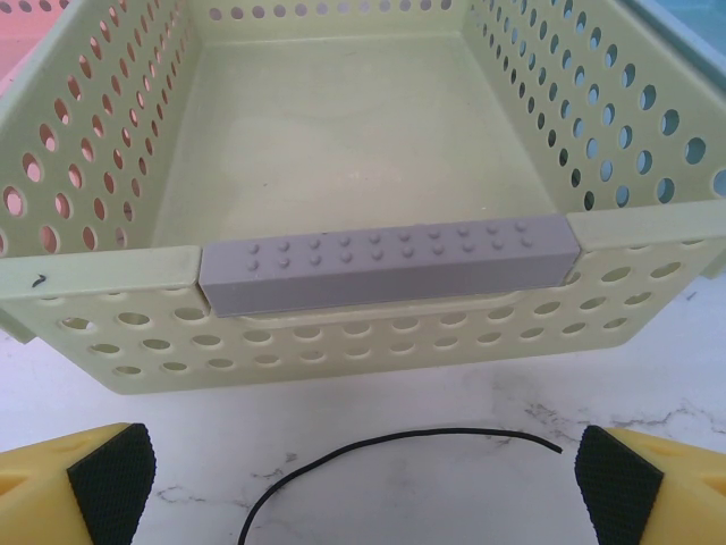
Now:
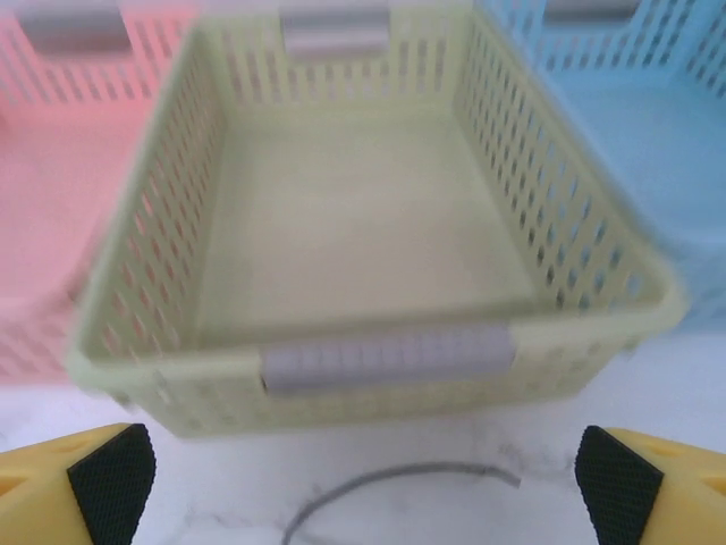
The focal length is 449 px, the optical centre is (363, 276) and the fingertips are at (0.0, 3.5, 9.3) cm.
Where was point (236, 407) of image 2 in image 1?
[179, 345]
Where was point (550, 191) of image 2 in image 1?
[592, 92]
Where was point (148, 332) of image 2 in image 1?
[64, 246]
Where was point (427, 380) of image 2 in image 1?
[443, 301]
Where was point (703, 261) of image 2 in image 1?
out of view
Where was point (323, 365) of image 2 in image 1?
[293, 268]
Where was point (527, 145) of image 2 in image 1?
[561, 43]
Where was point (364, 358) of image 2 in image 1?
[354, 260]
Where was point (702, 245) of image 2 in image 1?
out of view
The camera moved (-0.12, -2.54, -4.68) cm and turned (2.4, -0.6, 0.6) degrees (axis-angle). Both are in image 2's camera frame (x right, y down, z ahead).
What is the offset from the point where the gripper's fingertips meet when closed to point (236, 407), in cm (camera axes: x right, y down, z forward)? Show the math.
Same point in image 1: (179, 345)
Lens distortion: small
With the camera's turn undone = (179, 345) rotated by (-2.4, 0.6, -0.6) degrees = (184, 366)
Disparity in x = 184 - 236 = -52 px
Pixels from centre = 184 - 363 = -179 px
Depth = (focal length * move right - pixels from centre * move ahead) / disparity = (449 * (-0.12) - (-179) * (-4.68)) / (-52) = (-53.88 - 837.72) / (-52) = -891.6 / (-52) = 17.1 cm
Right of the camera = (x - centre x) * depth / focal length = (236 - 363) * 17.1 / 449 = -4.8 cm
Down from the camera = (y - centre y) * depth / focal length = (407 - 276) * 17.1 / 449 = 5.0 cm
Offset = (right, down, depth) - fingertips = (-4.8, 5.0, 17.1) - (0.0, 3.5, 9.3) = (-4.8, 1.5, 7.8) cm
Would closing now pinch that exact spot? no
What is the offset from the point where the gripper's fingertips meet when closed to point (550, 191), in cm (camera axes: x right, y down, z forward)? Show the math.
Same point in image 1: (592, 92)
Lens distortion: small
With the camera's turn undone = (592, 92) rotated by (-2.4, 0.6, -0.6) degrees = (592, 110)
Disparity in y = 110 - 191 = -81 px
Pixels from centre = 110 - 276 = -166 px
Depth = (focal length * move down - pixels from centre * move ahead) / disparity = (449 * (-2.54) - (-166) * (-4.68)) / (-81) = (-1140.46 - 776.88) / (-81) = -1917.34 / (-81) = 23.7 cm
Right of the camera = (x - centre x) * depth / focal length = (550 - 363) * 23.7 / 449 = 9.9 cm
Down from the camera = (y - centre y) * depth / focal length = (191 - 276) * 23.7 / 449 = -4.5 cm
Offset = (right, down, depth) - fingertips = (9.9, -4.5, 23.7) - (0.0, 3.5, 9.3) = (9.9, -8.0, 14.4) cm
Would closing now pinch that exact spot? no
